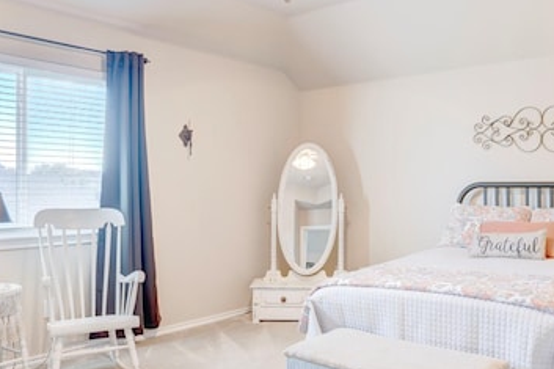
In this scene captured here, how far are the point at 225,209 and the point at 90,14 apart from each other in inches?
76.3

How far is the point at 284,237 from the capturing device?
491 cm

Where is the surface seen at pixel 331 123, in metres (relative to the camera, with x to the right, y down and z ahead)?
(0.57, -0.63, 5.31)

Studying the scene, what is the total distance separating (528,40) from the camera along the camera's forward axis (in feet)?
12.6

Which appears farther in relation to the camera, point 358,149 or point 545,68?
point 358,149

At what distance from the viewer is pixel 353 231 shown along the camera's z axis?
5126mm

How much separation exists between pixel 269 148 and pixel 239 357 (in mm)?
2228

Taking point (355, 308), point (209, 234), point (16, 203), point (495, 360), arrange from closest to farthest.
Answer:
point (495, 360) < point (355, 308) < point (16, 203) < point (209, 234)

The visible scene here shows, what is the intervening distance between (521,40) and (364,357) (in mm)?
2916

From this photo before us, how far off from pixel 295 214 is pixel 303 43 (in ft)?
5.26

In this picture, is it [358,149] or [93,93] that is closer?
[93,93]

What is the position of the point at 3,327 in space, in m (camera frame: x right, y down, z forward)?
(-1.54, 0.81, 3.06)

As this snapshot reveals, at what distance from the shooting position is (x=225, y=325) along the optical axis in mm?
4464

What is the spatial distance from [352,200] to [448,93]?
1.39 metres

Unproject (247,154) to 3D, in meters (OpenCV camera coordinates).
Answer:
(-0.27, -0.28, 4.98)

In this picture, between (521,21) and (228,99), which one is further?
(228,99)

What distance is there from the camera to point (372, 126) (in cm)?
499

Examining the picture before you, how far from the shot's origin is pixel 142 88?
13.2 ft

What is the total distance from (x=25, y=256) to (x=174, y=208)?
47.3 inches

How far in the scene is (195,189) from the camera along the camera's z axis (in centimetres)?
451

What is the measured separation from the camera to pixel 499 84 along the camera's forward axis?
4.17 metres

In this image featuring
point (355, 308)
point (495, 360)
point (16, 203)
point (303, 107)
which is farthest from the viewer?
point (303, 107)

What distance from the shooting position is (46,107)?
369 cm
